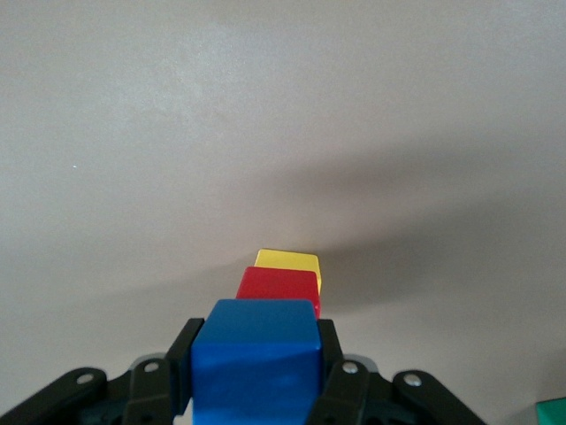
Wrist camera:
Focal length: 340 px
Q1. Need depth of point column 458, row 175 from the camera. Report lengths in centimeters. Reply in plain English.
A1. Maybe 26.7 cm.

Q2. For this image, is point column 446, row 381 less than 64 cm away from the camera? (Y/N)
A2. Y

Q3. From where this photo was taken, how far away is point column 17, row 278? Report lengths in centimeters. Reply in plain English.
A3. Point column 17, row 278 sits about 30.1 cm away.

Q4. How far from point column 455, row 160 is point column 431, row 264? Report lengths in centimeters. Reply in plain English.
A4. Roughly 8.7 cm.

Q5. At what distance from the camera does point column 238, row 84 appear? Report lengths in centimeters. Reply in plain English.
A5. Roughly 25.6 cm.

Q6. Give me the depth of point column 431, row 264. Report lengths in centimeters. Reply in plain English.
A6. Close to 28.6 cm.

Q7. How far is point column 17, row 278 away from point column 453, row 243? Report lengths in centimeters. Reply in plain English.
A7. It comes to 37.8 cm.

